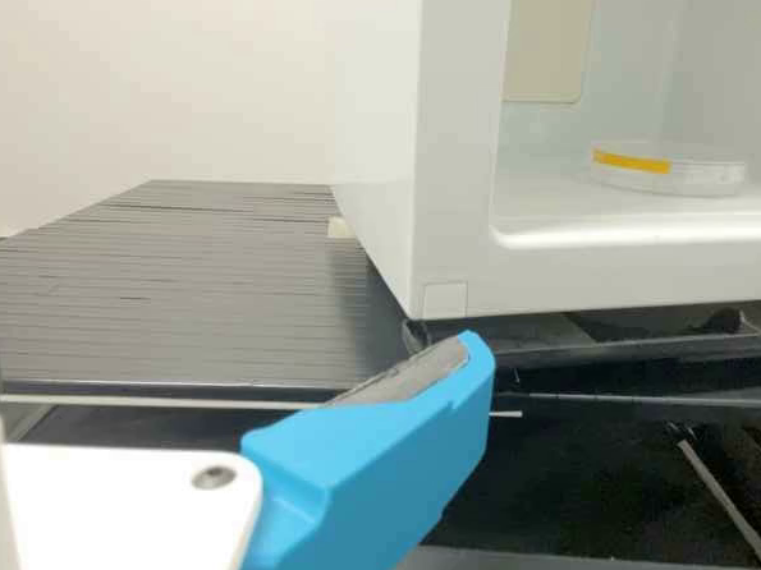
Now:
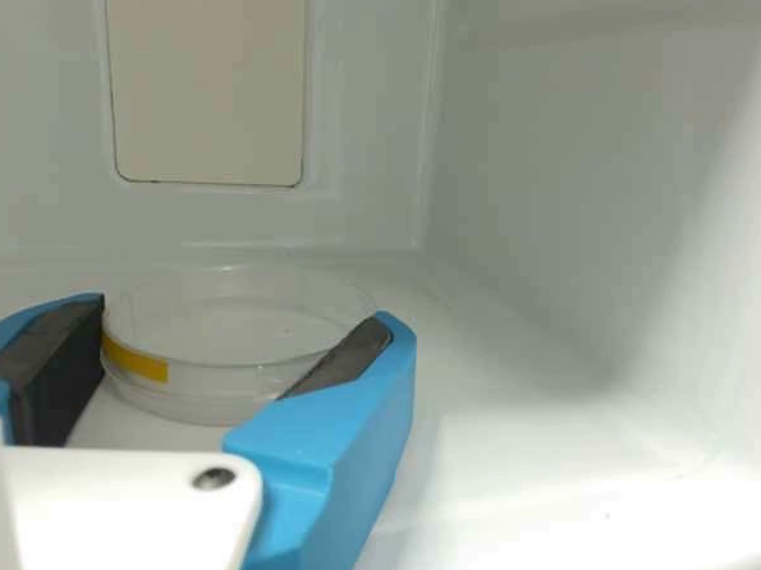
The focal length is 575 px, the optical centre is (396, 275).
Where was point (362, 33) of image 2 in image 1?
[633, 19]
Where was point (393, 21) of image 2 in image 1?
[653, 10]
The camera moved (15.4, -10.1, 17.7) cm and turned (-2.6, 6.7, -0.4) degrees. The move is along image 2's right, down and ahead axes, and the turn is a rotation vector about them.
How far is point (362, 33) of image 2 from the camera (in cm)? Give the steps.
In image 1: (633, 19)
Lens distortion: small
With the camera's turn undone = (633, 19) rotated by (2.6, -6.7, 0.4) degrees = (563, 0)
Parallax in x = 563 - 362 = 201 px
Pixels from centre = 563 - 396 = 167 px
Depth = (focal length × move right - pixels from centre × move ahead) / parallax = (575 × 15.4 - 167 × 17.7) / 201 = (8855 - 2955.9) / 201 = 5899.1 / 201 = 29.3 cm
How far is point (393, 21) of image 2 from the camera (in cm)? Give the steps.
In image 1: (653, 10)
Lens distortion: small
With the camera's turn undone = (653, 10) rotated by (2.6, -6.7, 0.4) degrees = (582, -8)
Parallax in x = 582 - 393 = 189 px
Pixels from centre = 582 - 396 = 186 px
Depth = (focal length × move right - pixels from centre × move ahead) / parallax = (575 × 15.4 - 186 × 17.7) / 189 = (8855 - 3292.2) / 189 = 5562.8 / 189 = 29.4 cm
